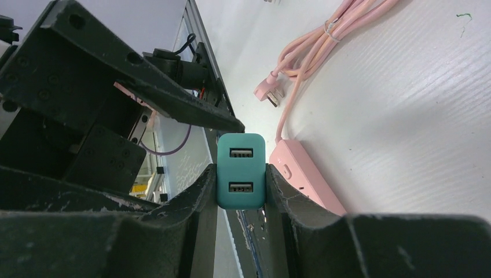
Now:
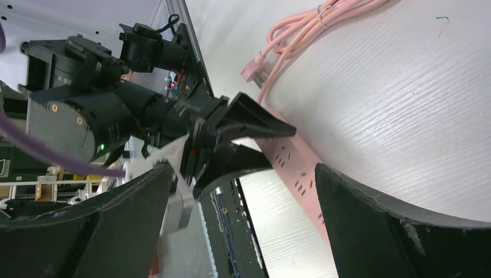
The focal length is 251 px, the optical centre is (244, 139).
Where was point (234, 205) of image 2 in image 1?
[259, 222]
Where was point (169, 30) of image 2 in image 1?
[188, 50]
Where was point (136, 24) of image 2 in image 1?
[155, 49]
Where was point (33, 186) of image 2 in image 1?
hidden
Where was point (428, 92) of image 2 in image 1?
[454, 101]
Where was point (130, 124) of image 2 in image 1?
moved
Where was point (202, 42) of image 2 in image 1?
[219, 59]
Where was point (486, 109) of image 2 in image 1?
out of view
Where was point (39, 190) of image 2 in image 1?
hidden
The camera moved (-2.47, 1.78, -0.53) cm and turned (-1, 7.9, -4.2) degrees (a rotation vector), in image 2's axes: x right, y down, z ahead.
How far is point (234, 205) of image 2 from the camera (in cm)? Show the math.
Same point in image 1: (259, 222)
Lens distortion: small
With the camera's turn undone = (259, 222) rotated by (1, -7.9, 4.2) degrees = (218, 217)
Shift in x = 218 - 234 = -16 px
Pixels from centre = 218 - 244 = -26 px
Depth = (focal length * move right - pixels from centre * move ahead) / shift = (251 * (-2.47) - (-26) * (-0.53)) / (-16) = (-619.97 - 13.78) / (-16) = -633.75 / (-16) = 39.6 cm
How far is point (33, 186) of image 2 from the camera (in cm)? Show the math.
Same point in image 1: hidden, so can't triangulate
Estimated depth ≈ 336.4 cm
